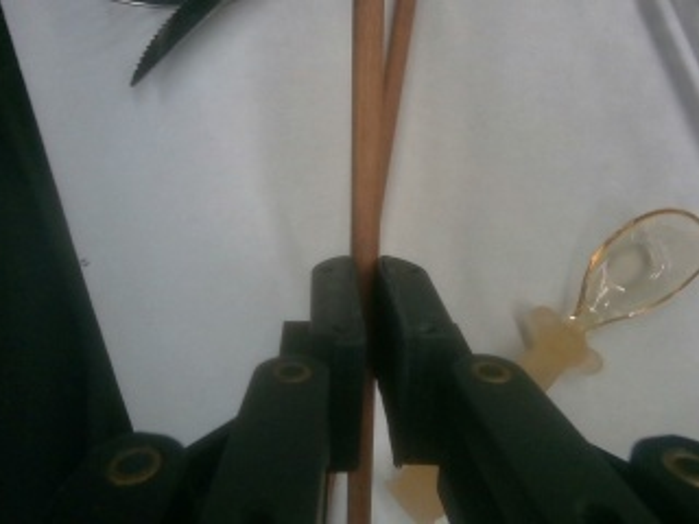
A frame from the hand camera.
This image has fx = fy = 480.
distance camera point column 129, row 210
16.5 cm

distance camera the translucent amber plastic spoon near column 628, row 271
16.9 cm

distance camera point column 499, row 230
16.8 cm

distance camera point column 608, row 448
16.4 cm

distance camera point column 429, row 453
7.4 cm

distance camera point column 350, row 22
17.2 cm

